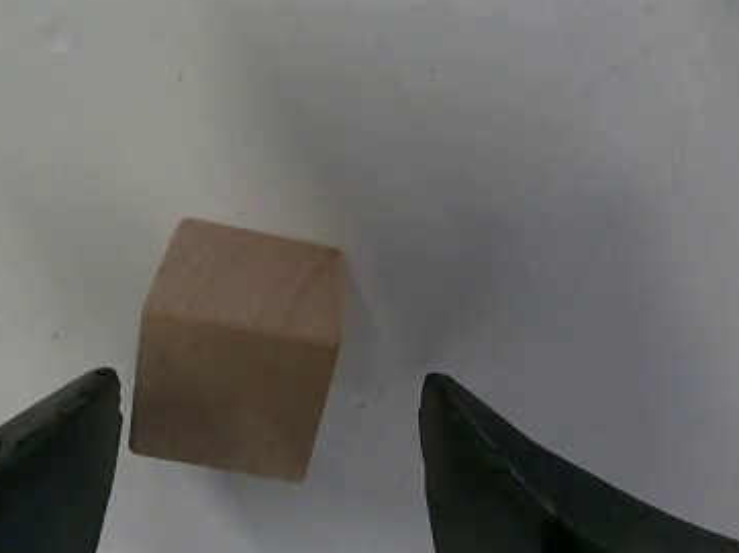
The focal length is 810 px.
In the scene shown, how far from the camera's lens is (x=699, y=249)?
0.471 ft

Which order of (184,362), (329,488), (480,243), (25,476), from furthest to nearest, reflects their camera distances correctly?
1. (329,488)
2. (480,243)
3. (184,362)
4. (25,476)

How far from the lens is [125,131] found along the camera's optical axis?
131mm

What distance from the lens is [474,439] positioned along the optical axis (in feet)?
0.353

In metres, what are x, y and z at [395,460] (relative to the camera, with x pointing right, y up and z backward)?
(0.005, -0.038, -0.168)

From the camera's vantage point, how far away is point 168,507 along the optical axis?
17.5cm

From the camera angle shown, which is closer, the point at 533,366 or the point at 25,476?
the point at 25,476

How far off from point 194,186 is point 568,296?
0.069 meters

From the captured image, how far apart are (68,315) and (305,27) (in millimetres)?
71

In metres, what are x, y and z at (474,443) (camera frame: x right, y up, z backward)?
(0.014, -0.022, -0.107)

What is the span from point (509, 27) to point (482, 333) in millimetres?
56

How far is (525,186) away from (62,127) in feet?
0.256

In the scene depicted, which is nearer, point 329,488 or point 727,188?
point 727,188

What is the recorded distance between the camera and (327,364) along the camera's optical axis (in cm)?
12.1

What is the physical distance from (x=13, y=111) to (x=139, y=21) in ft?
0.089

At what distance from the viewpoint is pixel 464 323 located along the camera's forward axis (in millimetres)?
151

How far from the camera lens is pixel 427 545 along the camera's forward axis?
0.594ft

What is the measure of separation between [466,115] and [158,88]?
50 millimetres

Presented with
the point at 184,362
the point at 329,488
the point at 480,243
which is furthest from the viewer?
the point at 329,488

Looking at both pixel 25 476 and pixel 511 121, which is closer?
pixel 25 476

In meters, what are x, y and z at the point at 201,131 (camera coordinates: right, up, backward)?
(-0.028, 0.024, -0.131)

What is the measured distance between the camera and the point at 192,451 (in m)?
0.128

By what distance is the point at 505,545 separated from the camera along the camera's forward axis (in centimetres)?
8.6
